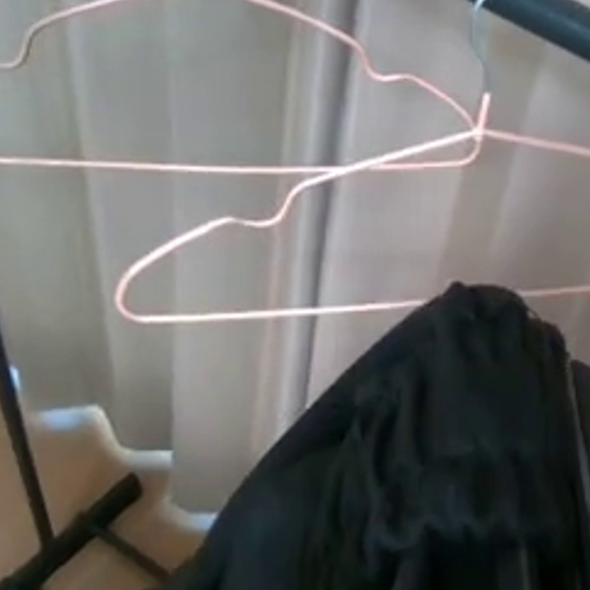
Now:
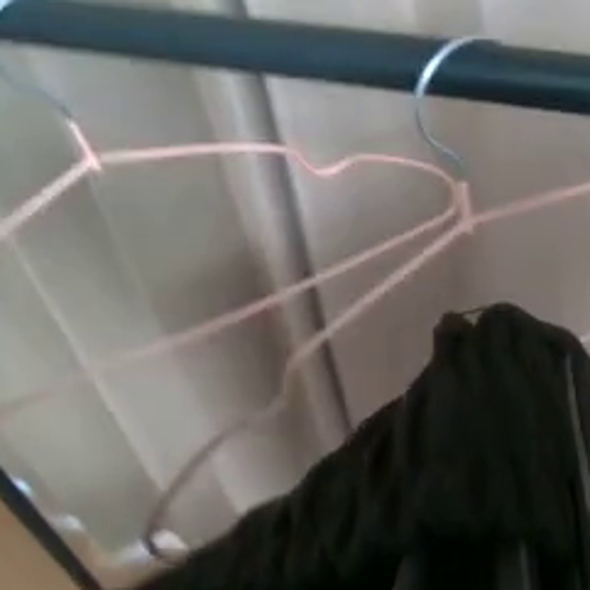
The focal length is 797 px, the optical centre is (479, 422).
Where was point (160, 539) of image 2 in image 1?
[87, 403]
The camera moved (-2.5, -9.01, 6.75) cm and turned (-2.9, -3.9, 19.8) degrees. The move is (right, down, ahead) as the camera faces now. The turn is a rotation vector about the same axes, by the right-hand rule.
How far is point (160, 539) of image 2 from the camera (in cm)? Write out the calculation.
Match in image 1: (87, 403)
Lens distortion: small
Without the rotation = (87, 403) rotated by (2.9, 3.9, -19.8) degrees = (161, 485)
Shift in y = 485 - 539 = -54 px
Pixels from centre = 485 - 422 = 63 px
Depth = (focal length × move down - pixels from centre × move ahead) / shift = (797 × (-9.01) - 63 × 6.75) / (-54) = (-7180.97 - 425.25) / (-54) = -7606.22 / (-54) = 140.9 cm
